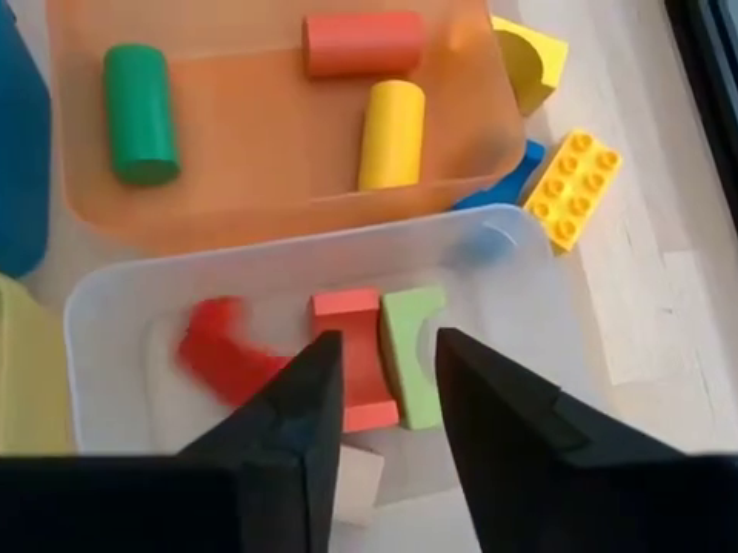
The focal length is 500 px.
left or right: which way does the red arch block at pixel (355,361) go to reach the blurry red block at pixel (225,354)?
left
If the robot picked up the blurry red block at pixel (225,354), would it need to carry it left or right to reach the orange tray at pixel (83,212)?
left
Assuming the gripper does not move, does the yellow round block at pixel (389,134) need to slide leftward to line up with it? (Y/N)
Y
